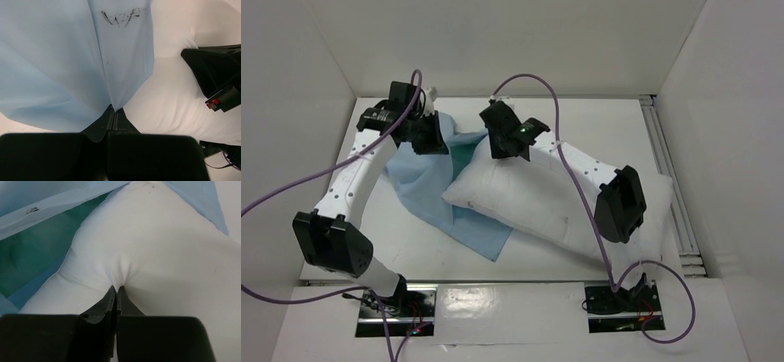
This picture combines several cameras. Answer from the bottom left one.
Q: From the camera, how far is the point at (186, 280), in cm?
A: 20.2
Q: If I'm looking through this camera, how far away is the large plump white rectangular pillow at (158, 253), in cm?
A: 19.3
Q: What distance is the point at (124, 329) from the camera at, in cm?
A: 3.2
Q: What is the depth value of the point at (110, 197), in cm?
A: 20.3
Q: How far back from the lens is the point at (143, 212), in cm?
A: 19.8
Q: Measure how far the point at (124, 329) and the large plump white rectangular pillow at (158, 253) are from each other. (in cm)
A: 17.1
